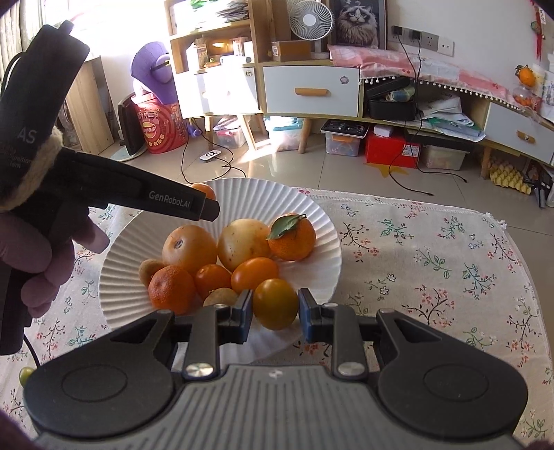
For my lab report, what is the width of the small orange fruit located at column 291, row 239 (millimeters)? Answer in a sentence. To grasp the small orange fruit located at column 291, row 239, the gripper must open about 36 millimetres.
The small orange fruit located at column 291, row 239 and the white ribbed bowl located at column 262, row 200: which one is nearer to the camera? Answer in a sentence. When the small orange fruit located at column 291, row 239 and the white ribbed bowl located at column 262, row 200 are compared by distance to the camera, the closer is the small orange fruit.
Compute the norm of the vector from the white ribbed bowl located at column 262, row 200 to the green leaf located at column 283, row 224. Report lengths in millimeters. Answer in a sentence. Taking depth into account, the white ribbed bowl located at column 262, row 200 and the green leaf located at column 283, row 224 are 81 millimetres apart.
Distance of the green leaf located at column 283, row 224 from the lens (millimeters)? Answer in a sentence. The z-distance from the camera to the green leaf located at column 283, row 224 is 192 millimetres.
